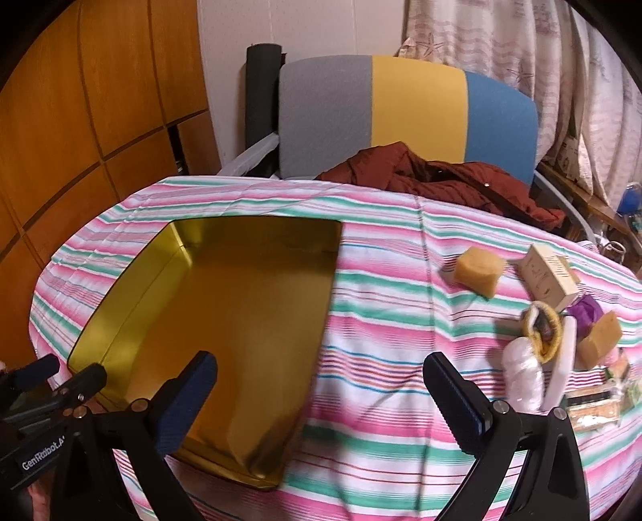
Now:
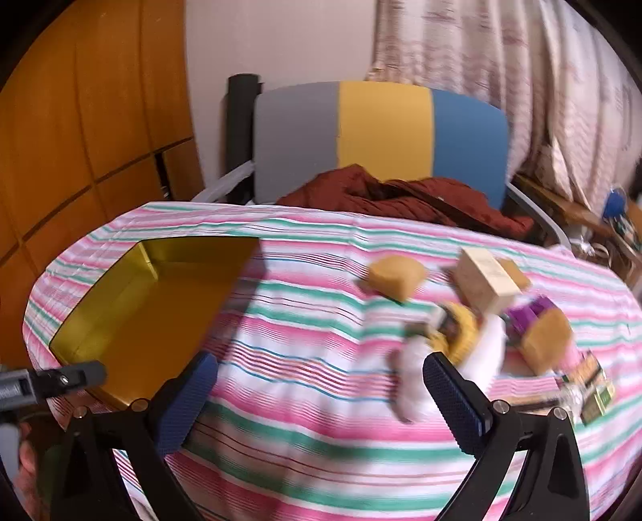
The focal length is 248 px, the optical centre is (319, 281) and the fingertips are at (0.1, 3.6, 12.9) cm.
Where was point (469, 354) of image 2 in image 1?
[559, 352]
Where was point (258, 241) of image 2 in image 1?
[338, 223]
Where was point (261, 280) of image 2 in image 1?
[339, 270]
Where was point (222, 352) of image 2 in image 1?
[318, 363]
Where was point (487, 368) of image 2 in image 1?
[570, 364]
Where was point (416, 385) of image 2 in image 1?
[529, 385]
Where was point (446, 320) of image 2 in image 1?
[539, 319]
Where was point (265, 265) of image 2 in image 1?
[339, 252]
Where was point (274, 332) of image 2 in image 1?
[374, 333]
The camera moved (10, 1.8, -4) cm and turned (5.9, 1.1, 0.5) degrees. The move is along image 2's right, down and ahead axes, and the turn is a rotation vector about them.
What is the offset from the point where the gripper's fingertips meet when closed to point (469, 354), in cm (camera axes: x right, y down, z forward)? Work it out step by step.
Match in image 1: (559, 352)
Lens distortion: too large to triangulate
Depth by eye ≈ 18.3 cm
Right of the camera ≈ 13.4 cm
Down from the camera ≈ 6.5 cm
Offset = (right, down, depth) − fingertips = (13.4, 6.5, 18.3) − (0.1, 3.6, 12.9) = (13.3, 2.9, 5.4) cm
Between the fingers? no
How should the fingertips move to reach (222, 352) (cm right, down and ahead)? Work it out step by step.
Match in image 1: (318, 363)
Lens distortion: too large to triangulate
Depth by eye ≈ 23.6 cm
Right of the camera ≈ -10.1 cm
Down from the camera ≈ 7.5 cm
Offset = (right, down, depth) − fingertips = (-10.1, 7.5, 23.6) − (0.1, 3.6, 12.9) = (-10.2, 3.9, 10.7) cm
Between the fingers? no
